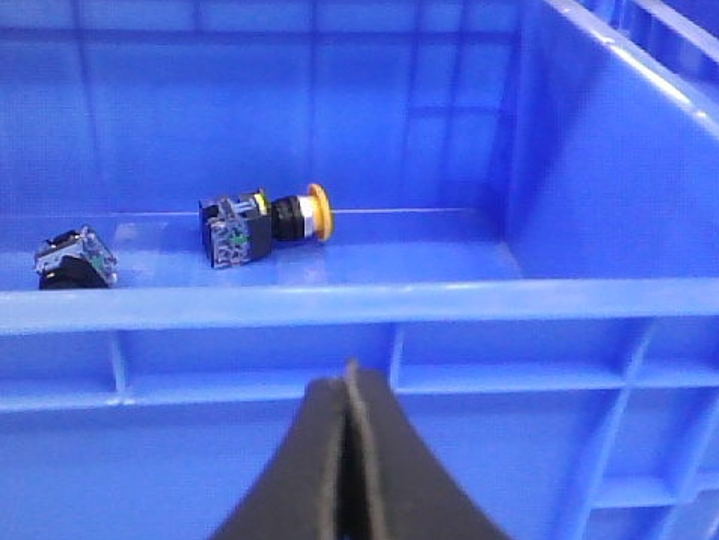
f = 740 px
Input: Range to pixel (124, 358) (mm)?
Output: 180 millimetres.
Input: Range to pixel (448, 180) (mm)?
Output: 497 millimetres.
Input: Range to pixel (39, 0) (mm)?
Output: 405 millimetres.
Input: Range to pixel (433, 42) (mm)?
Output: 442 millimetres.
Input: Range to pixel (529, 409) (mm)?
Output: 208 millimetres.
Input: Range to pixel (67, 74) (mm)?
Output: 429 millimetres.
